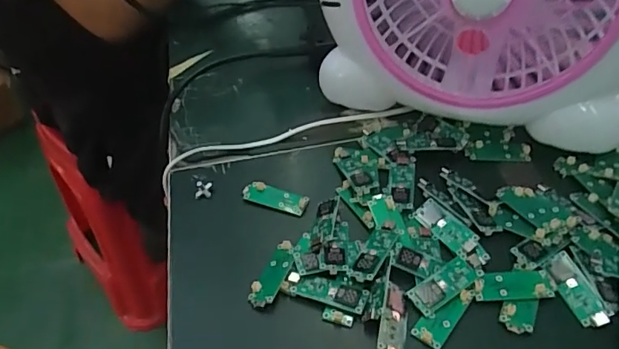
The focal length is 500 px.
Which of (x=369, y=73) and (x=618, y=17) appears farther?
(x=369, y=73)

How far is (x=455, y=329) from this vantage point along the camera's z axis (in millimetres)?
299

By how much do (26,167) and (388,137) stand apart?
1473 millimetres

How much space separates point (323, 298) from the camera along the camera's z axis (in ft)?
1.035

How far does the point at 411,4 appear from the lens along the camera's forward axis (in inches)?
18.33

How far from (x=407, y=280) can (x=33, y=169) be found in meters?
1.521

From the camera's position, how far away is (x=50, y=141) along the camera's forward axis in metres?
0.930

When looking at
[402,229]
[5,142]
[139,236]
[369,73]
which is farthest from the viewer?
[5,142]

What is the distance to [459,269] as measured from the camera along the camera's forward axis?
12.50 inches

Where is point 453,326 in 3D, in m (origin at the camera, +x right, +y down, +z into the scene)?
(0.086, 0.091, 0.301)

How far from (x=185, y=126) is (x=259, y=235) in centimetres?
14.5

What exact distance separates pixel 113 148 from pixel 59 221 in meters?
0.851

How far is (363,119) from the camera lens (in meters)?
0.441

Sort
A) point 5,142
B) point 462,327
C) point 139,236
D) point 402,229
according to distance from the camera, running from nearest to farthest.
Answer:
point 462,327 → point 402,229 → point 139,236 → point 5,142

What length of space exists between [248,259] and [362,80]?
0.178 meters

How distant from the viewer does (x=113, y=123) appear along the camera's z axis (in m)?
0.826

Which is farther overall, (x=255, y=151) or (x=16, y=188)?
(x=16, y=188)

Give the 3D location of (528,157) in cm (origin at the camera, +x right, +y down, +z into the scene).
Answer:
(17.3, -1.4, 39.8)

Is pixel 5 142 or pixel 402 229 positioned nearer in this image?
pixel 402 229

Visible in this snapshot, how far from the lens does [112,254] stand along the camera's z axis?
1.035 meters

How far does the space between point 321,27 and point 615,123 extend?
0.258 meters

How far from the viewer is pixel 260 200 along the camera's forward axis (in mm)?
385

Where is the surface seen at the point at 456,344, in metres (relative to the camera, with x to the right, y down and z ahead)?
(0.085, 0.099, 0.293)
